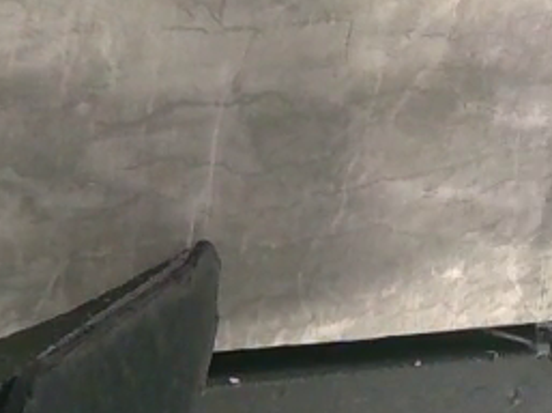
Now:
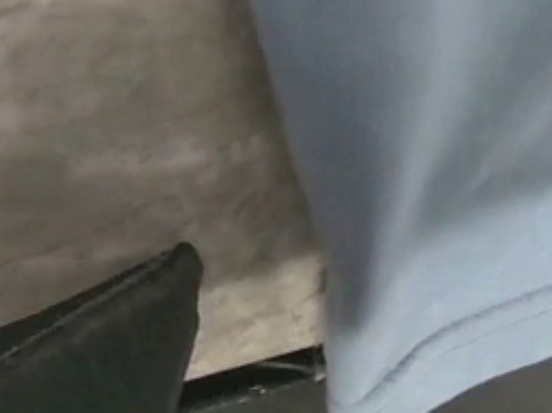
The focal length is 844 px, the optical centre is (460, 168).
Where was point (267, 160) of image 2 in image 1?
out of view
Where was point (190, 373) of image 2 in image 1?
[450, 323]
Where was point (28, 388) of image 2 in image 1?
on the gripper
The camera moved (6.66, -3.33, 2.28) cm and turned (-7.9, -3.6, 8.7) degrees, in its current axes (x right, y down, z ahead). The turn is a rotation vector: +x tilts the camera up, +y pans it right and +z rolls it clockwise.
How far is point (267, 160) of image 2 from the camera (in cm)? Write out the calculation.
Same point in image 1: out of view, so can't triangulate
Depth by eye ≈ 14.6 cm
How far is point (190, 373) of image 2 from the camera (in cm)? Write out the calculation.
Same point in image 1: (450, 323)
Lens distortion: small
Without the rotation = (450, 323) rotated by (7.9, 3.6, -8.7) degrees = (517, 201)
Disparity in x = 517 − 190 = 327 px
Pixels from centre = 517 − 460 = 57 px
Depth = (focal length × move right − pixels from centre × move ahead) ÷ disparity = (844 × 6.66 − 57 × 2.28) ÷ 327 = (5621.04 − 129.96) ÷ 327 = 5491.08 ÷ 327 = 16.8 cm
